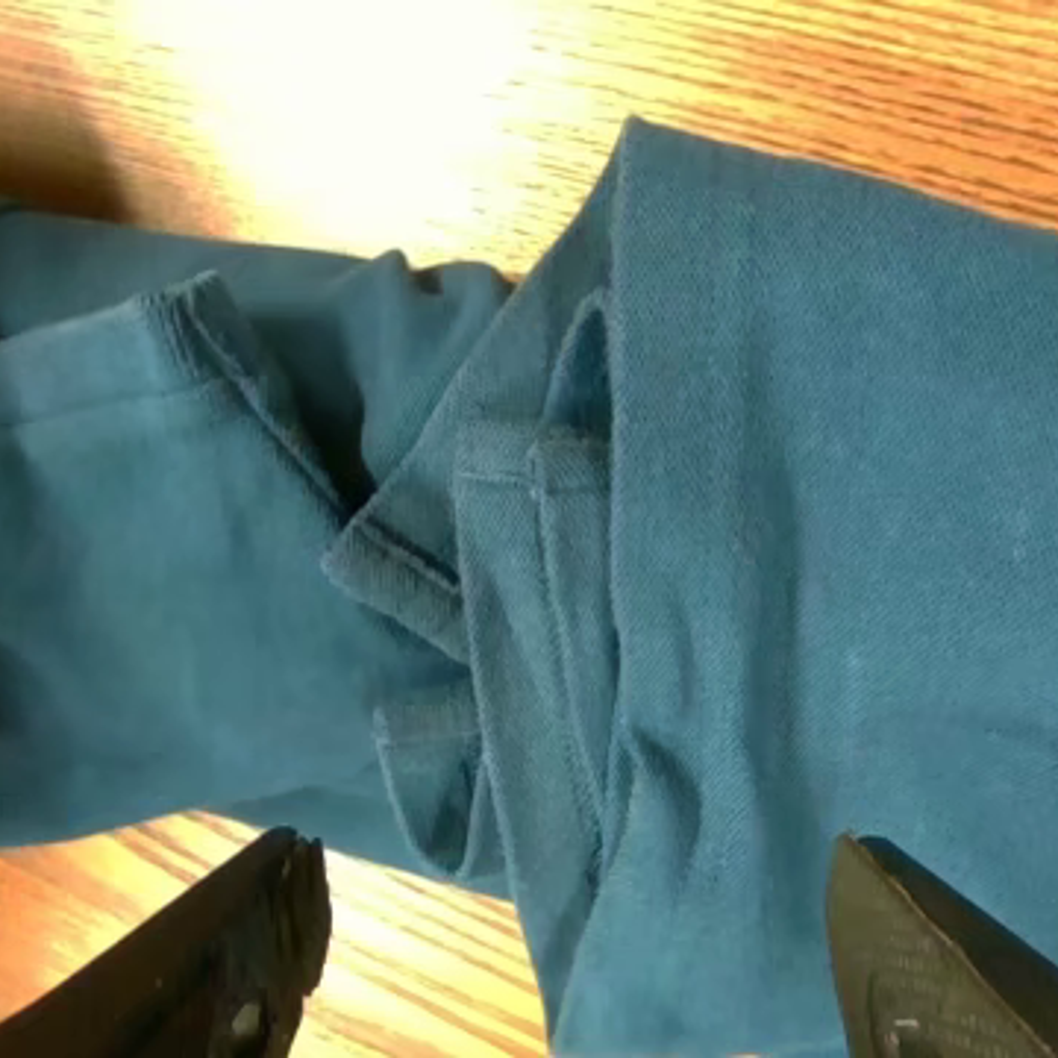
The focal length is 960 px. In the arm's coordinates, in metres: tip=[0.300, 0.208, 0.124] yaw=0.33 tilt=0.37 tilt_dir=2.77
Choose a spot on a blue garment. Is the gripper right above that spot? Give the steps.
Blue garment: at (412, 553)
Spot straight below the gripper: (718, 620)
Offset right in the picture ≈ -0.062 m
Offset up in the picture ≈ 0.010 m
Picture right, in the arm's axes = (cos(yaw), sin(yaw)) = (cos(0.33), sin(0.33)) = (0.946, 0.324)
Picture up, in the arm's axes = (-sin(yaw), cos(yaw)) = (-0.324, 0.946)
Move = offset right × picture right + offset up × picture up = -0.062 × (0.946, 0.324) + 0.010 × (-0.324, 0.946) = (-0.062, -0.011) m
New position = tip + move = (0.300, 0.208) + (-0.062, -0.011) = (0.238, 0.197) m
Length of the move = √((-0.062)² + (-0.011)²) = 0.063 m
Lined up (within 0.02 m)? 0.063 ≥ 0.02, so no
